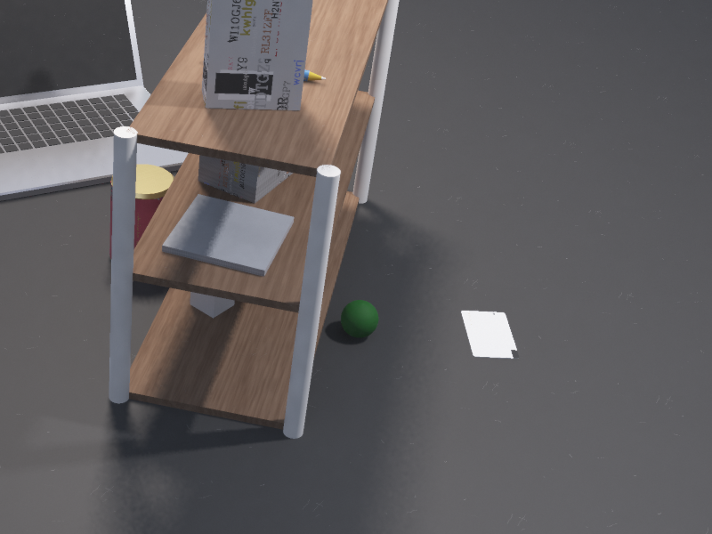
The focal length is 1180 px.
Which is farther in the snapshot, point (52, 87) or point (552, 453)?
point (52, 87)

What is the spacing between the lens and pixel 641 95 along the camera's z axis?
1985mm

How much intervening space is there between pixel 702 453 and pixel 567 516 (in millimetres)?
197

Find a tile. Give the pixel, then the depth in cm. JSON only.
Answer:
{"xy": [229, 235], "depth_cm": 117.9}

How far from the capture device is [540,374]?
1.33 meters

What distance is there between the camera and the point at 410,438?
121.4 cm

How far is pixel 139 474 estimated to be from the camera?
1.12m

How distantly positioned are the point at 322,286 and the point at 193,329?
0.857 ft

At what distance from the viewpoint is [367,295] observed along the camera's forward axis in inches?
55.56

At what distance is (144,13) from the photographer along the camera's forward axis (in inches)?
78.44

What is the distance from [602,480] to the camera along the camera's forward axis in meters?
1.20

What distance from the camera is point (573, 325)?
1.42m

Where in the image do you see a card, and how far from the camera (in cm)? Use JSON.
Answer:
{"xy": [489, 335], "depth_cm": 137.6}

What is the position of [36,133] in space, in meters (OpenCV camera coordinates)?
(-0.431, -0.179, 1.593)

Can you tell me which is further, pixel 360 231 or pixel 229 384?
pixel 360 231

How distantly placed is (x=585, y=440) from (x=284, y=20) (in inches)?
21.30

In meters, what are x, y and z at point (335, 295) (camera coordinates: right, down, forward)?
(-0.024, 0.034, 1.401)

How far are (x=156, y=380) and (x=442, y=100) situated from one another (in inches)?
32.57

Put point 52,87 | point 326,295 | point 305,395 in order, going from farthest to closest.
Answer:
point 52,87
point 326,295
point 305,395
